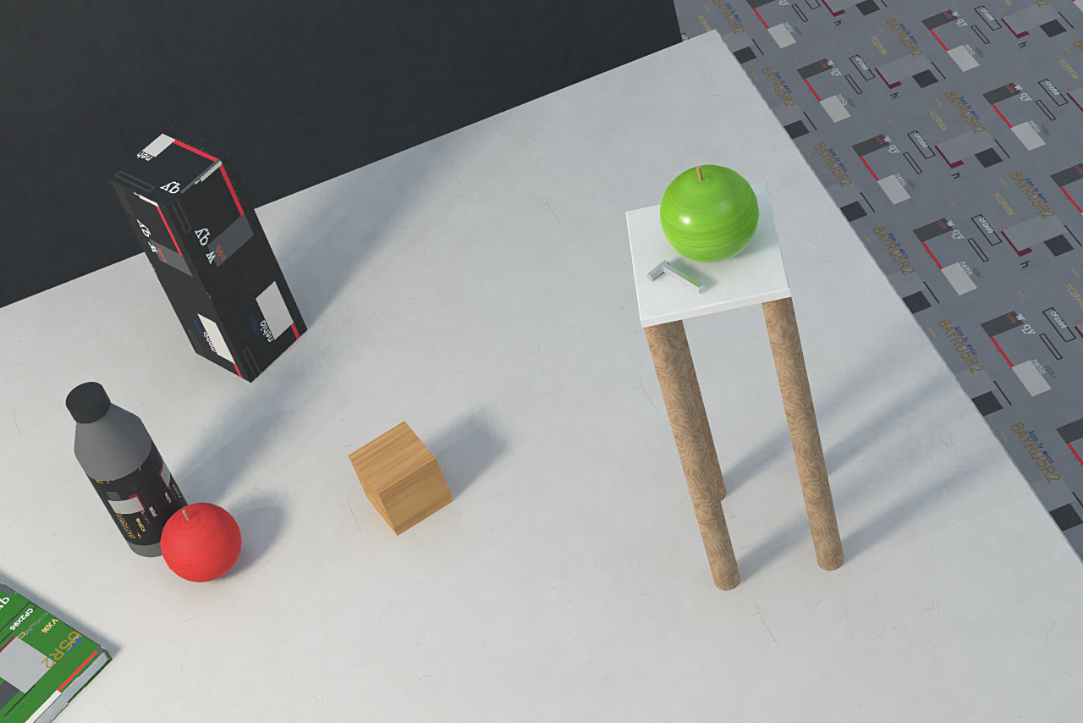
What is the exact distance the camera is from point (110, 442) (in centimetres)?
151.2

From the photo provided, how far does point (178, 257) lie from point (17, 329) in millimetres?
278

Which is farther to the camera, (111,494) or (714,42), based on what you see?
(714,42)

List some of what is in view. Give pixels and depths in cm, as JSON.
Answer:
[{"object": "hex key", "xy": [676, 275], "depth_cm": 126.2}, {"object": "block", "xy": [401, 477], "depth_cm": 152.1}]

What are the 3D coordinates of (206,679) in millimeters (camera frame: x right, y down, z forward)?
(-245, 233, 1498)

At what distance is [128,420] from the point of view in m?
1.524

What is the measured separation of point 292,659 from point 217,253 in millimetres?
338

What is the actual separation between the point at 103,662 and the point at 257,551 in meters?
0.141

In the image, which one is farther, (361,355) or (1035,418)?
(1035,418)

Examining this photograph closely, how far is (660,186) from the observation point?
1.756 metres

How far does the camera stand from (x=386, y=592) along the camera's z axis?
59.66 inches

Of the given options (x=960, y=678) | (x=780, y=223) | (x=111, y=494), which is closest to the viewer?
(x=960, y=678)

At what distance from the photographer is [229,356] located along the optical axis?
169.5 centimetres

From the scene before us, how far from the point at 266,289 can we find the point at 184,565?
0.860ft

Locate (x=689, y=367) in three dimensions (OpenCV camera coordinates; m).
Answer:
(0.102, 0.004, 1.403)

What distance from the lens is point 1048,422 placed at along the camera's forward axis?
243.0cm

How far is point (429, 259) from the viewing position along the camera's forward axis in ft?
5.773

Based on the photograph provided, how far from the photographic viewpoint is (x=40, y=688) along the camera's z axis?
1509 millimetres
